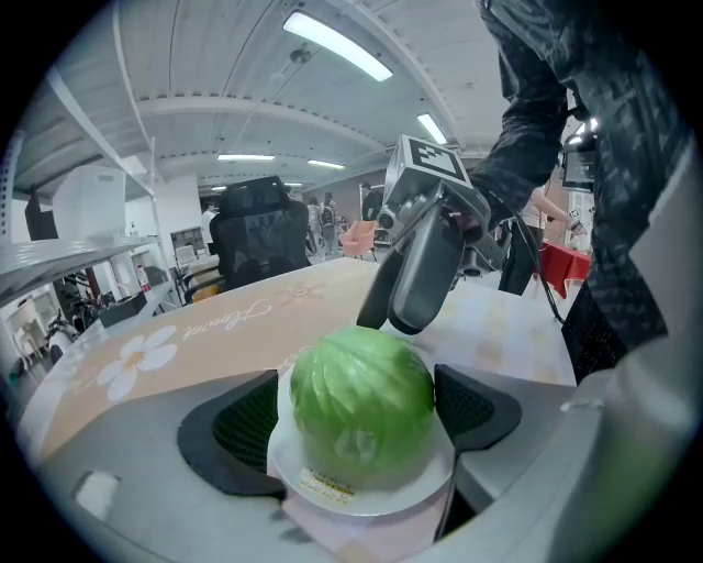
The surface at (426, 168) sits 11.8 centimetres from the camera.
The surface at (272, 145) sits 291.8 centimetres from the camera.
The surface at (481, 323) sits 20.1 centimetres from the camera.
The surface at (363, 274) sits 42.0 centimetres from the camera.
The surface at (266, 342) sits 19.0 centimetres from the camera.
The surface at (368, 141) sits 309.0 centimetres from the camera.
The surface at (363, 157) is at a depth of 386.5 centimetres.
